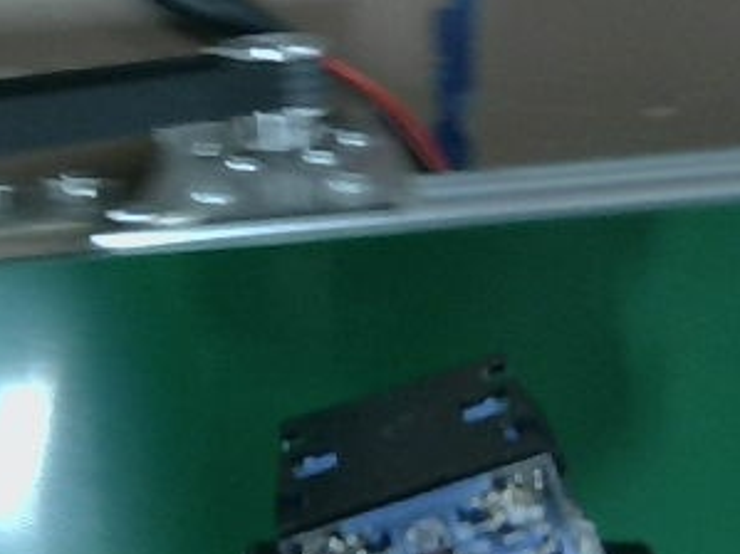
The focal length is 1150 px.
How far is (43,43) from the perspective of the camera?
242 millimetres

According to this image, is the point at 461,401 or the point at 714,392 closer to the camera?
the point at 461,401

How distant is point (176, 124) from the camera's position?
21.2 cm

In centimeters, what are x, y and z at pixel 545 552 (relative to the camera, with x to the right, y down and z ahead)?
(2.1, 3.3, 14.2)

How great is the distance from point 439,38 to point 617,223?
2.80 inches

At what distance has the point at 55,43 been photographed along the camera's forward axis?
0.242 metres

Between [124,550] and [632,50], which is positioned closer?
[124,550]

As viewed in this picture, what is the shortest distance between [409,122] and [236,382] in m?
0.078

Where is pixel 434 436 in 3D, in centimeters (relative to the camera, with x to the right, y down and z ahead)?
(0.9, 2.1, 15.5)

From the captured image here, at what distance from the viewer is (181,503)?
0.703 ft

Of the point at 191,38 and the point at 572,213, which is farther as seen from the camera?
the point at 191,38

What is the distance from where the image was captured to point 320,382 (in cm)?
20.8

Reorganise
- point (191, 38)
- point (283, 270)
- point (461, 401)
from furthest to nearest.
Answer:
1. point (191, 38)
2. point (283, 270)
3. point (461, 401)

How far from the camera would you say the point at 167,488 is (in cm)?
21.3

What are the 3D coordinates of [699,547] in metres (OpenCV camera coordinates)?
(0.063, 0.052, 0.225)

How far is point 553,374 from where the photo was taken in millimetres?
212

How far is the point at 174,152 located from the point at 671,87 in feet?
0.389

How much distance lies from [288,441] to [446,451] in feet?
0.084

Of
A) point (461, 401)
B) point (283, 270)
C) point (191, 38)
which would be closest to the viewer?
point (461, 401)

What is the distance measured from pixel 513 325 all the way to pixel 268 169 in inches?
2.05

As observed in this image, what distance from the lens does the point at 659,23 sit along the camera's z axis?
0.255 m

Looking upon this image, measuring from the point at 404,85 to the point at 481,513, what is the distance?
0.132m

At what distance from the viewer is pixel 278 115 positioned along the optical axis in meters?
0.217
